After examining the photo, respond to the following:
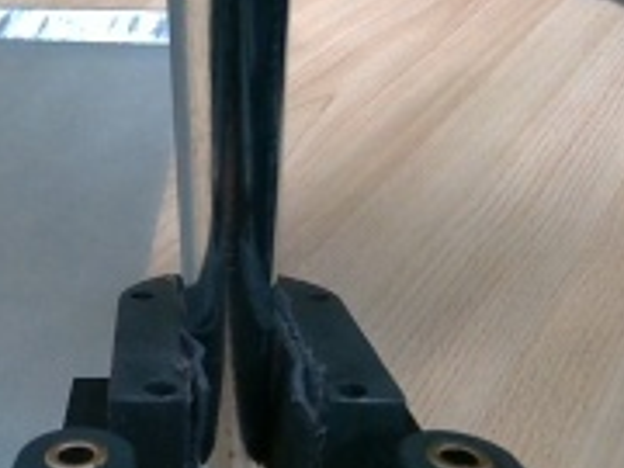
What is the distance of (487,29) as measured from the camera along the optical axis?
0.36 meters

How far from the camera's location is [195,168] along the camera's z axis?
0.263 feet

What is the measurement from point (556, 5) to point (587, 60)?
0.06m

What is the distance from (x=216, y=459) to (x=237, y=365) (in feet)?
0.05

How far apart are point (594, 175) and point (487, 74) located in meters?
0.07

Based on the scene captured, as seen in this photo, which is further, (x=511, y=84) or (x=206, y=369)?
(x=511, y=84)

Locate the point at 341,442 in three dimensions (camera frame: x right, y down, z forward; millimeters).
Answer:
(3, 21, 78)

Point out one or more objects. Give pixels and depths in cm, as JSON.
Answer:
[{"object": "upright corner post", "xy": [220, 143], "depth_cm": 7.8}]

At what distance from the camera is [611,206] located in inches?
10.27

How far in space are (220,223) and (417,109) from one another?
9.02 inches

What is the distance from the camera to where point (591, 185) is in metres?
0.27

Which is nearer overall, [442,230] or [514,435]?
[514,435]

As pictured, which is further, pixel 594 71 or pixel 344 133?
pixel 594 71

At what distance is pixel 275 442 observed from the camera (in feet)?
0.30

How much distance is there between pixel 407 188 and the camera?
0.844 ft

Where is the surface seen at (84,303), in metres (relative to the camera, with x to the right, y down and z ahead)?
(-0.062, 0.019, 0.197)

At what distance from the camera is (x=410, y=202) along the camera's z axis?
0.25 meters

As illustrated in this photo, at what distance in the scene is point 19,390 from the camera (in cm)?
17.0
